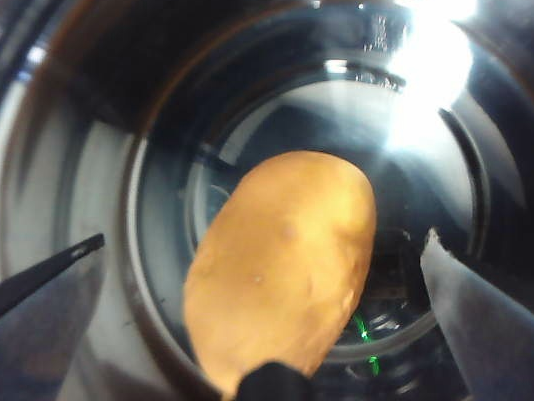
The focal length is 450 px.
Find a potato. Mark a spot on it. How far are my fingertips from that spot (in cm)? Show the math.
Where the fingertips would meet: pixel (266, 246), depth ≈ 13.4 cm
Potato: pixel (284, 261), depth ≈ 13.8 cm
Ahead = object depth - fingertip depth = 13.8 - 13.4 = 0.4 cm
Right of the fingertips ≈ 0.5 cm
Down from the fingertips ≈ 0.5 cm
Total distance = √(ahead² + right² + down²) = √(0.4² + 0.5² + 0.5²) = 0.8 cm
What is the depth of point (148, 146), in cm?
20.6
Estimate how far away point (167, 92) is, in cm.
20.4
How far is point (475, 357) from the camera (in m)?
0.106
